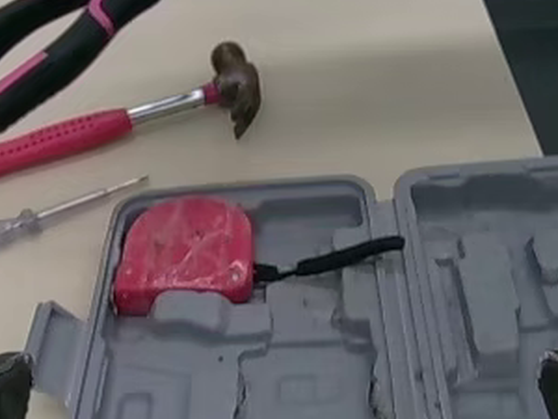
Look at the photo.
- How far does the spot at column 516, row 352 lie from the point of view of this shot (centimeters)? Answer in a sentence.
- In camera coordinates, the spot at column 516, row 352 has a depth of 26.0 cm.
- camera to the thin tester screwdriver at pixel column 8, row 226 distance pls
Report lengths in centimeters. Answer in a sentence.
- Relative to the camera, the thin tester screwdriver at pixel column 8, row 226 sits at a depth of 35.6 cm.
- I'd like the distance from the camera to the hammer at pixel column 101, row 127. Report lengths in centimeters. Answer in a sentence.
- The estimated depth of the hammer at pixel column 101, row 127 from the camera is 40.7 cm.
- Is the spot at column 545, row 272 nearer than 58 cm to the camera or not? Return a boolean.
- true
